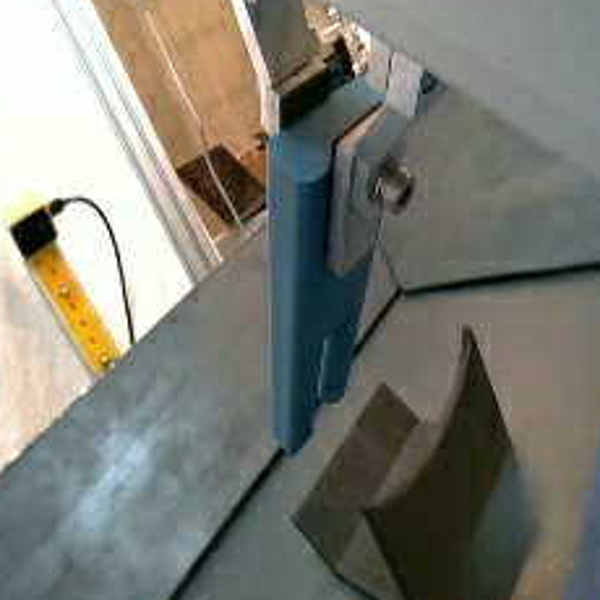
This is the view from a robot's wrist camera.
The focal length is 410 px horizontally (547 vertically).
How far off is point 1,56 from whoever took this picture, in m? 0.521
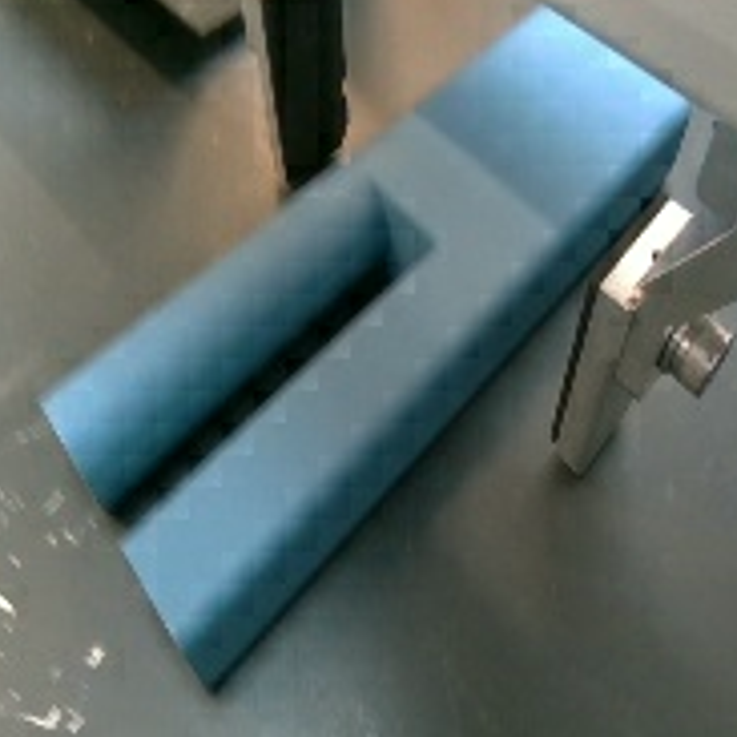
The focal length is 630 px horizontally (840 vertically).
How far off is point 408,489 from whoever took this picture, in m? 0.129
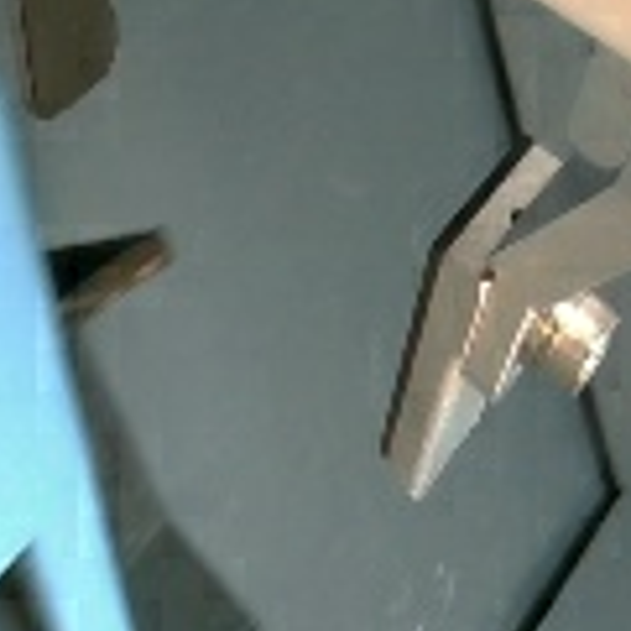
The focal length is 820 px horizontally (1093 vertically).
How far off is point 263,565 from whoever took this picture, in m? 0.289
